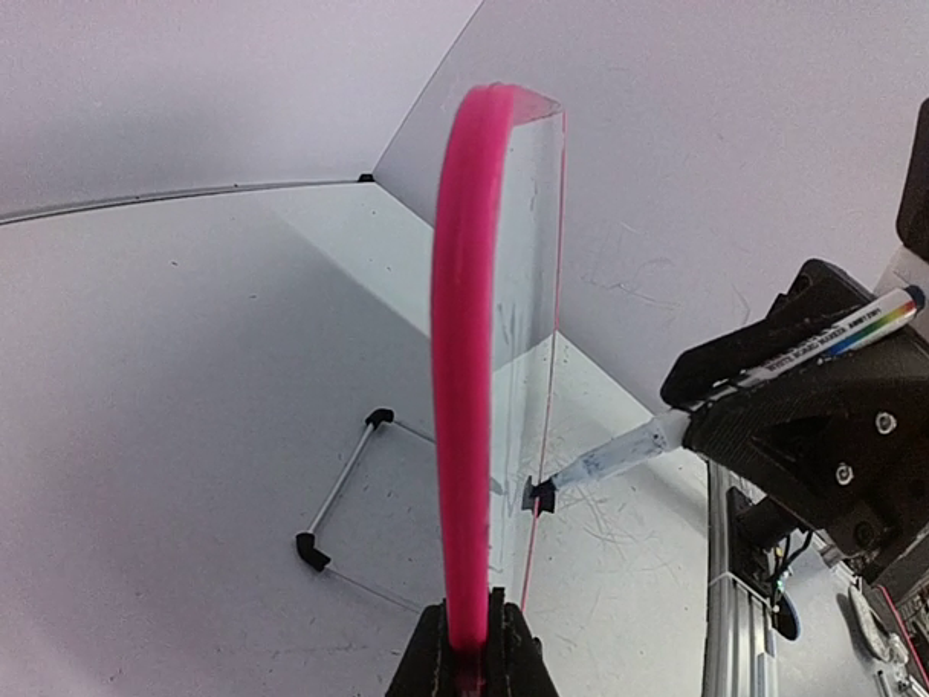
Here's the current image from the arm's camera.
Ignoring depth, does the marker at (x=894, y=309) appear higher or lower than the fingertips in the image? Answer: The marker at (x=894, y=309) is higher in the image.
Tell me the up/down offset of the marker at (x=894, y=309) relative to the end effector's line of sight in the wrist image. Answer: Moving 49 millimeters up aligns it.
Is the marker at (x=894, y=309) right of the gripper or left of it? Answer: The answer is right.
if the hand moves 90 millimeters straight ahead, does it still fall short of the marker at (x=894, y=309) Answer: no
